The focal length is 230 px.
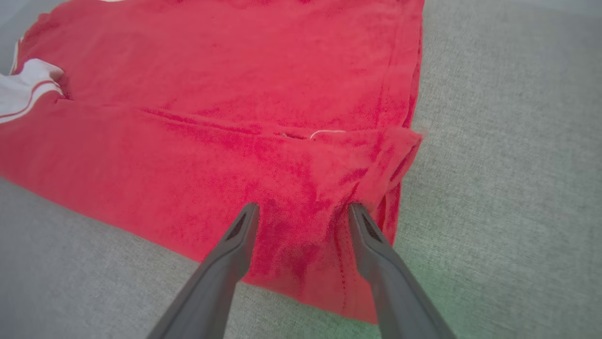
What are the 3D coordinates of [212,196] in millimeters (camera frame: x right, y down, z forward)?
(-53, 17, 140)

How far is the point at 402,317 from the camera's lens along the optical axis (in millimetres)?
61

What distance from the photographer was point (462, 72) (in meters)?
0.158

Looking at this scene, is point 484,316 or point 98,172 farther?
point 98,172

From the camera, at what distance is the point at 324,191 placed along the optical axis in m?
0.125

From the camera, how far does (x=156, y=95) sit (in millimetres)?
176

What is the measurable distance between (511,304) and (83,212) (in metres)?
0.257

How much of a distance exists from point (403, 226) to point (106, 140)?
208 millimetres

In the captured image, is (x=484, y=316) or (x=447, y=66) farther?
(x=447, y=66)

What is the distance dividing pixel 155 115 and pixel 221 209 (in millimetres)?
91

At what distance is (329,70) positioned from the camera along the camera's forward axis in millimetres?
162

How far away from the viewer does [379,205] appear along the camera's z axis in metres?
0.122

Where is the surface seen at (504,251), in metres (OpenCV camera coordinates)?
(0.103, 0.042, 0.114)

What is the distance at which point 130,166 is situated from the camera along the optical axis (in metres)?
0.157

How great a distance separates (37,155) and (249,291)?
0.661 feet

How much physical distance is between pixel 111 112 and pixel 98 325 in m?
0.145

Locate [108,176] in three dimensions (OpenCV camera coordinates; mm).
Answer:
(-133, 6, 158)

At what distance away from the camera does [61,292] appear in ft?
0.479

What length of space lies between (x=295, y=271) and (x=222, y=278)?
2.18 inches

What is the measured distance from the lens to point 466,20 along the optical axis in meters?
0.185

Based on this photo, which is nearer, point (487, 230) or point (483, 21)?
point (487, 230)
